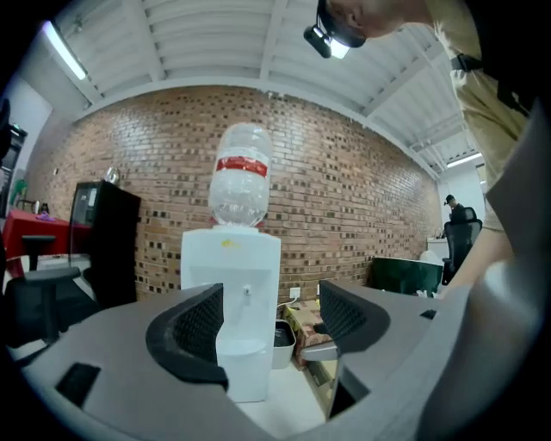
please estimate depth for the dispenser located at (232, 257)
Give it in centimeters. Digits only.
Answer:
35.5
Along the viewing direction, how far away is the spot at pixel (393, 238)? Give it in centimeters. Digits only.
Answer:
135.6
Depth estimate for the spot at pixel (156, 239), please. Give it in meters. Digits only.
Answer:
0.783
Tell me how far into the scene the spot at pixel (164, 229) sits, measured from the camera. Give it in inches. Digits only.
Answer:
31.8
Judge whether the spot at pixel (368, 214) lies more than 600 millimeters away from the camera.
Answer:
yep
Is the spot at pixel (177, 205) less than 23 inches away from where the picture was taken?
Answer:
nope
